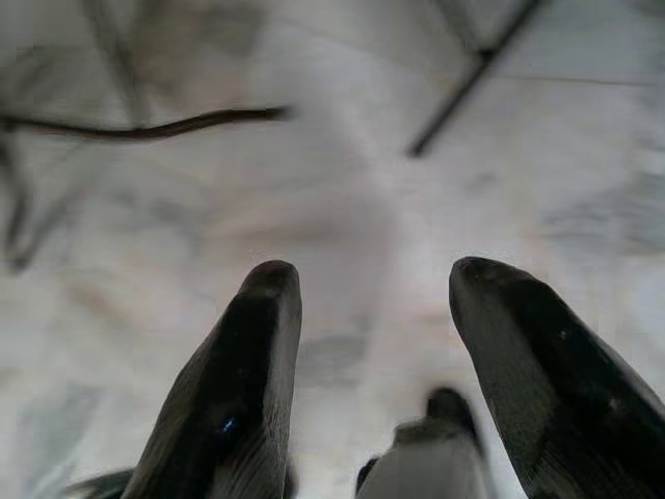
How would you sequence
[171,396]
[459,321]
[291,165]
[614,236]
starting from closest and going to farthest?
[171,396] → [459,321] → [614,236] → [291,165]

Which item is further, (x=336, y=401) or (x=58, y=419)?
(x=58, y=419)

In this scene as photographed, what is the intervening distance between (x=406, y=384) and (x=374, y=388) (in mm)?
49

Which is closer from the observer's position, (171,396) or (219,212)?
(171,396)

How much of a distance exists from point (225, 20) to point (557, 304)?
3.077ft

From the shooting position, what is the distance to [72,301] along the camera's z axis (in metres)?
0.828

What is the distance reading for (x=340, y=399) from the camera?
65.0 cm

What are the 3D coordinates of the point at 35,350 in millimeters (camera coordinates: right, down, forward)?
(-584, 208, 832)

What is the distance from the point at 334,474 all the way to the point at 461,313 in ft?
2.077

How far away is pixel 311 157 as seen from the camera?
786mm

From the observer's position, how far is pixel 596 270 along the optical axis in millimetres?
600

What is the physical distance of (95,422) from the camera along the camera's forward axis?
77.6 cm

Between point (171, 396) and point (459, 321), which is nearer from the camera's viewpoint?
point (171, 396)

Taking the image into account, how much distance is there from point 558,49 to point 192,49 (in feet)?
2.352

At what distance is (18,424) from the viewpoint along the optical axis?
817 mm

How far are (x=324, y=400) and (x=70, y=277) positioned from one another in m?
0.569

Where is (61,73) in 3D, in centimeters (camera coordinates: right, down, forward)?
(-59.4, -37.8, 92.8)

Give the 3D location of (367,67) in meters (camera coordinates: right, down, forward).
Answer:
(0.066, -0.335, 0.794)

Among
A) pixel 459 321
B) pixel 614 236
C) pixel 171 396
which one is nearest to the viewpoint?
pixel 171 396

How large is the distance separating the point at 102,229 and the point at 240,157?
1.032 ft

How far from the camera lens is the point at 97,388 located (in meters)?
0.786

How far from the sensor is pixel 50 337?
82.8cm

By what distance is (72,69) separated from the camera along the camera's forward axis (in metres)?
0.923
